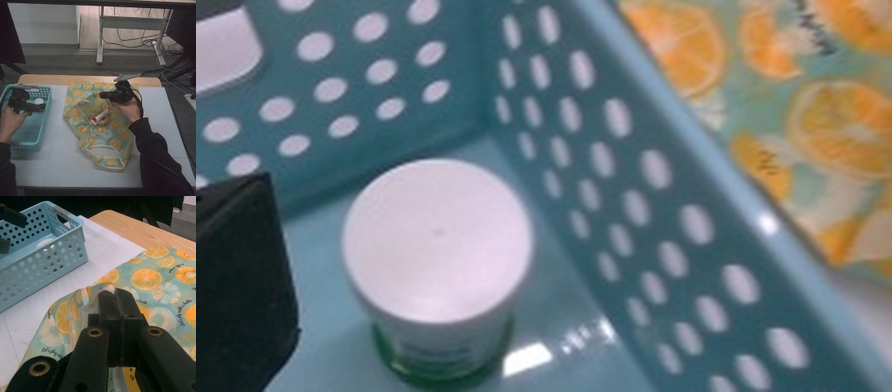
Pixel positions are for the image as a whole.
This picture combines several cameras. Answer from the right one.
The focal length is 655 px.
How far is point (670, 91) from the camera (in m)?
0.129
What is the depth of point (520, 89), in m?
0.180
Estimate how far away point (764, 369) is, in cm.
13.3
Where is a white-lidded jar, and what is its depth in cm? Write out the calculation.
Position in the image: (438, 264)
Edge pixels: (364, 304), (532, 224)
Apparent size = √((532 - 364)² + (304 - 224)²) = 186 px
Actual size ≈ 3.9 cm
Distance from the camera = focal length · actual size / apparent size = 655 · 3.9 / 186 = 13.7 cm
